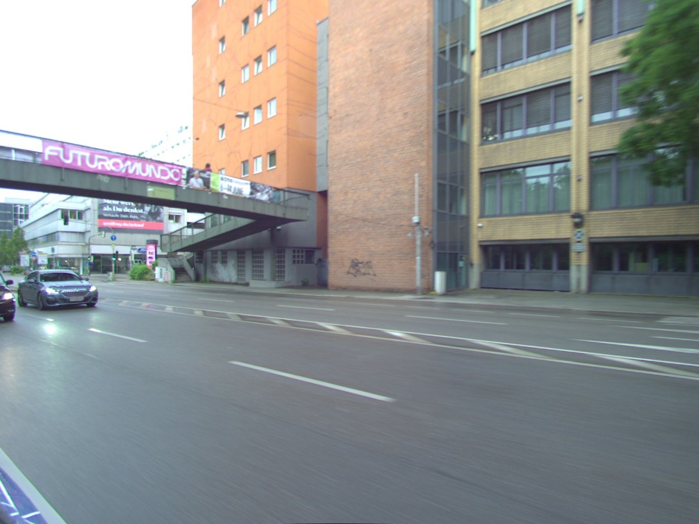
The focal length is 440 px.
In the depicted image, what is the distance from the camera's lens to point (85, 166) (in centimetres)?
1756

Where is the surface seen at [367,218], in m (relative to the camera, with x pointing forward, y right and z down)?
(25.81, 1.03, -2.53)

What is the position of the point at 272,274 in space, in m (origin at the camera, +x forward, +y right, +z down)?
(32.39, -5.73, 0.95)

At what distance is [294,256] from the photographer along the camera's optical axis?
32.7 metres

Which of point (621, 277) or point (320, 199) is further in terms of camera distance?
point (320, 199)

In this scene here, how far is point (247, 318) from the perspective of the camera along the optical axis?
12372mm

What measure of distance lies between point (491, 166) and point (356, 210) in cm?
830

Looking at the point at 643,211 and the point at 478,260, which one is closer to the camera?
the point at 643,211

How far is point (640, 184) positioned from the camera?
21486 mm

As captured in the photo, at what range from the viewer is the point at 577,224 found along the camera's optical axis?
74.1 feet

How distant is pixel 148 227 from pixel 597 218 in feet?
225

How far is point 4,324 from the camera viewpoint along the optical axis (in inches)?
472

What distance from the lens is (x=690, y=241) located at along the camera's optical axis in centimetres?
2035

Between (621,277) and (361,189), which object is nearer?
(621,277)

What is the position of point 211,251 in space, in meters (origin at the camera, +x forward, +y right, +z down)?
(41.52, -13.24, -0.94)

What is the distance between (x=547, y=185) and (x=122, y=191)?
21627mm

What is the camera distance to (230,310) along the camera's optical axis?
49.6 ft

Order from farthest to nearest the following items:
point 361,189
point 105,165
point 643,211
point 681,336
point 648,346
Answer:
point 361,189
point 643,211
point 105,165
point 681,336
point 648,346

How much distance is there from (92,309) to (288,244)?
1741 centimetres

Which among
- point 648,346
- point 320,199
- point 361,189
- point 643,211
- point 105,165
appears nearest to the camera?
point 648,346

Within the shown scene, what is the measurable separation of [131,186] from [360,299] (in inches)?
467

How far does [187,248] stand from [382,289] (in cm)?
2076

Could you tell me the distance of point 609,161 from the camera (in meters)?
22.4
